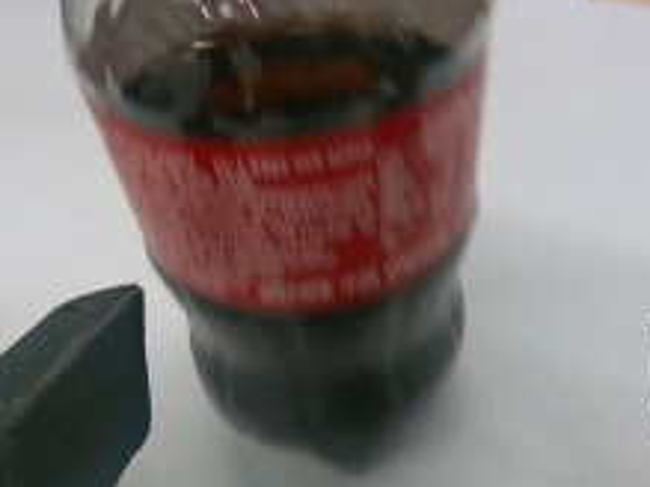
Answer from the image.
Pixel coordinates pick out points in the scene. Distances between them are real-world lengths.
The distance of the point at <562, 120> from the point at <523, 164> is about 0.030 meters.
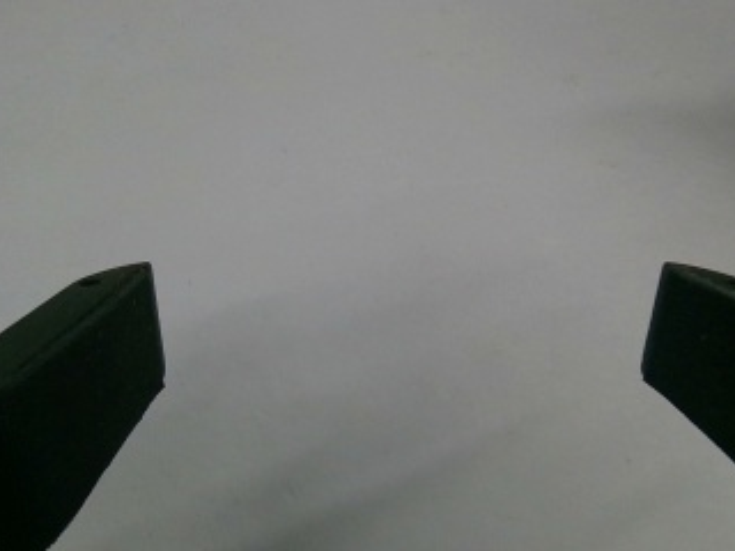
The distance of the point at <458, 285> from the point at <419, 345> is about 0.027 meters.
